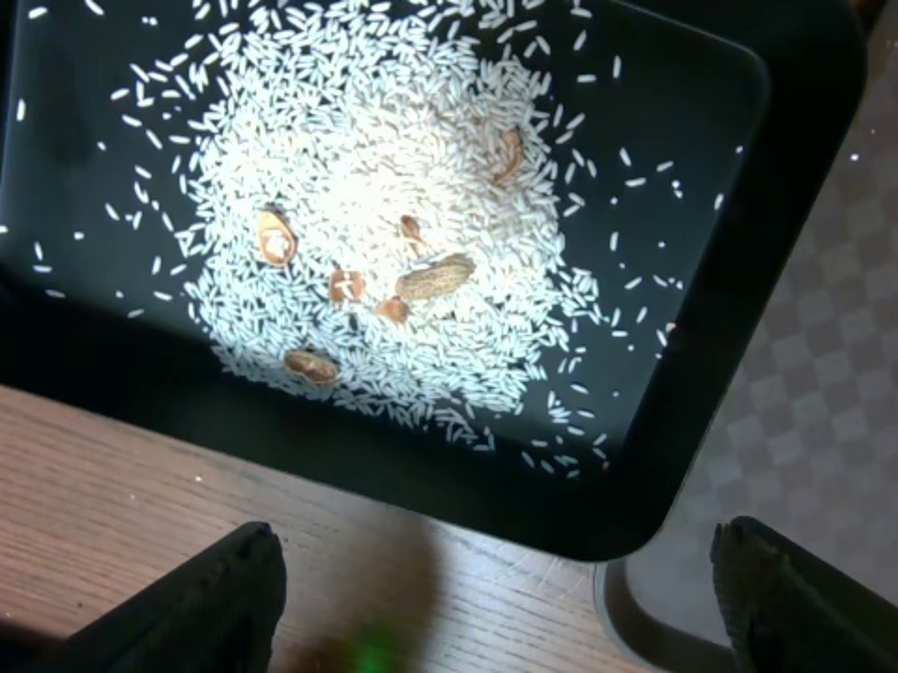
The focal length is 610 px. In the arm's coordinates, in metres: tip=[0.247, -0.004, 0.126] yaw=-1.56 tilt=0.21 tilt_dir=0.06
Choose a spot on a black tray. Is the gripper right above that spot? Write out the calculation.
Black tray: at (756, 62)
Spot straight below the gripper: (494, 340)
Gap right in the picture ≈ 0.085 m
Gap up in the picture ≈ 0.096 m
Picture right, in the arm's axes = (cos(yaw), sin(yaw)) = (cos(-1.56), sin(-1.56)) = (0.011, -1.000)
Picture up, in the arm's axes = (-sin(yaw), cos(yaw)) = (1.000, 0.011)
Move = gap right × picture right + gap up × picture up = 0.085 × (0.011, -1.000) + 0.096 × (1.000, 0.011) = (0.097, -0.084) m
Goal = tip + move = (0.247, -0.004) + (0.097, -0.084) = (0.344, -0.088) m
Length of the move = √(0.097² + (-0.084)²) = 0.128 m
Lined up (within 0.02 m)? 0.128 ≥ 0.02, so no
